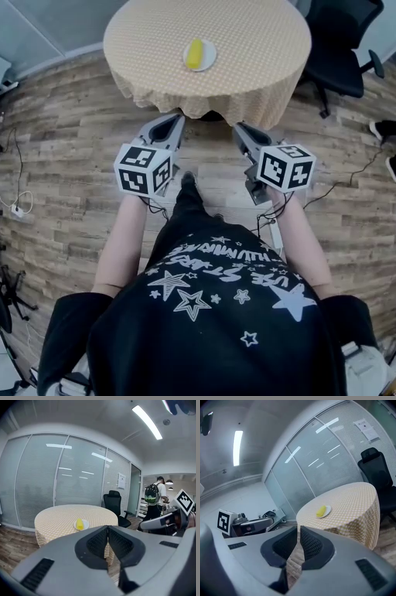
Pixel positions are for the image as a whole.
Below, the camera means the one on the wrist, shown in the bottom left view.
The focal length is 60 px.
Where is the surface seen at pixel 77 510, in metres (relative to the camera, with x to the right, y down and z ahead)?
(-0.281, 0.178, 0.787)

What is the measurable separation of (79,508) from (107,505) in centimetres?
64.8

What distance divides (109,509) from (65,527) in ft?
3.46

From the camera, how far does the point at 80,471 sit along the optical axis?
119.2cm

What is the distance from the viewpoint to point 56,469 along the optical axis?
99.6cm

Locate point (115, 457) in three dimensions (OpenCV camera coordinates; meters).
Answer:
(0.477, -1.221, 1.457)

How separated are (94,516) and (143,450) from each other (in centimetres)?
368.2

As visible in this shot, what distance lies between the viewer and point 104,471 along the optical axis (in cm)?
138.7

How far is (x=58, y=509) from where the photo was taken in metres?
0.76

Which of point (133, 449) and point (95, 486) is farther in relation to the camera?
point (133, 449)

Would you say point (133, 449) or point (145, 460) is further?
point (145, 460)

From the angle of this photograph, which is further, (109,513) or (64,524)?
(109,513)

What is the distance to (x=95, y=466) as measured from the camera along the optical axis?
1.29 m

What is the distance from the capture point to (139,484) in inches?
85.11

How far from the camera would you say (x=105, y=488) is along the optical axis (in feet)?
4.83

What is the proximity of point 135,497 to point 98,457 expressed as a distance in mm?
2147

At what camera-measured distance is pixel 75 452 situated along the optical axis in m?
1.07
